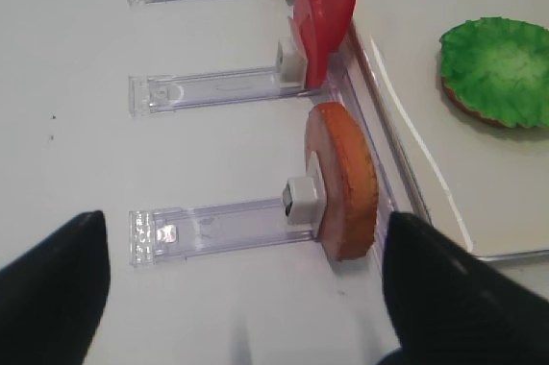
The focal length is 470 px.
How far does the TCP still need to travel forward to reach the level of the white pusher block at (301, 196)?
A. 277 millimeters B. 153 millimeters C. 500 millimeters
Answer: B.
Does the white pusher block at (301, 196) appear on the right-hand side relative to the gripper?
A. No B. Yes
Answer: B.
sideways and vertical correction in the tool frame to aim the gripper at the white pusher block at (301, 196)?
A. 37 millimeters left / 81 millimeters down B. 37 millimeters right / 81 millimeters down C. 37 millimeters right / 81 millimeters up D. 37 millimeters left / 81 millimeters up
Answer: B.
